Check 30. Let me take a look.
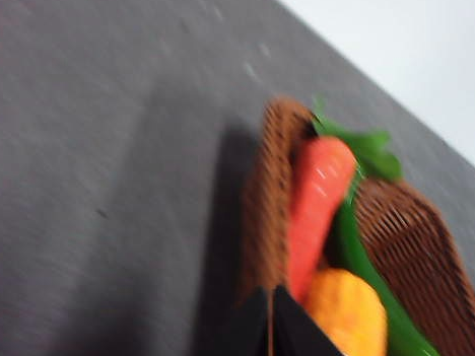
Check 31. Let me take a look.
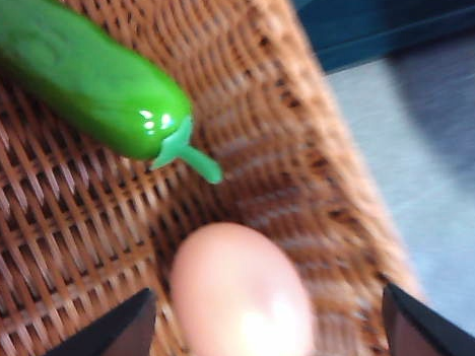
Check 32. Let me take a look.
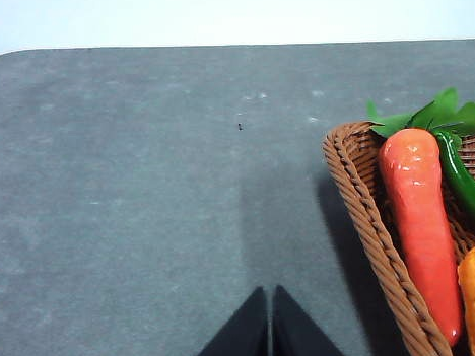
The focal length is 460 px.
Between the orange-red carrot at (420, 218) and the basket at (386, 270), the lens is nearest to the basket.
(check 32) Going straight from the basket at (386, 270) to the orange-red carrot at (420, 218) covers 2.7 inches.
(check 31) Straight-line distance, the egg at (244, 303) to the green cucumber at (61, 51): 3.8 inches.
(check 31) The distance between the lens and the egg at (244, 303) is 5.8 inches.
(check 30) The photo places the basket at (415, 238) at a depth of 14.7 inches.
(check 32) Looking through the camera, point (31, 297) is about 11.4 inches away.
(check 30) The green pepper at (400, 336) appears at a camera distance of 10.9 inches.
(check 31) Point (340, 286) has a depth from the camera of 6.4 inches.
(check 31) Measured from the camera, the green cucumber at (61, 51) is 5.9 inches away.
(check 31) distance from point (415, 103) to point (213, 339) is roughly 6.7 inches
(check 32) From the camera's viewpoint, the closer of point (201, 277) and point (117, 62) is point (201, 277).
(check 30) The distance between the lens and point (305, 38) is 26.3 inches.
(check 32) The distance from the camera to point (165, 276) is 11.8 inches.
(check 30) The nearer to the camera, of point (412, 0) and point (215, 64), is point (215, 64).
